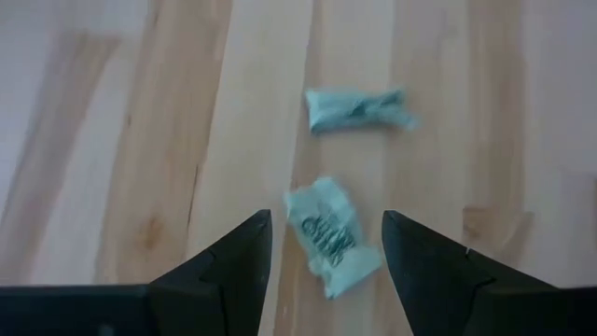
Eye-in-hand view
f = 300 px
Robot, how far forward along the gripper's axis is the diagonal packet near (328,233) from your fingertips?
About 1.0 inches
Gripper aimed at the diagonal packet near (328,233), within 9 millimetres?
No
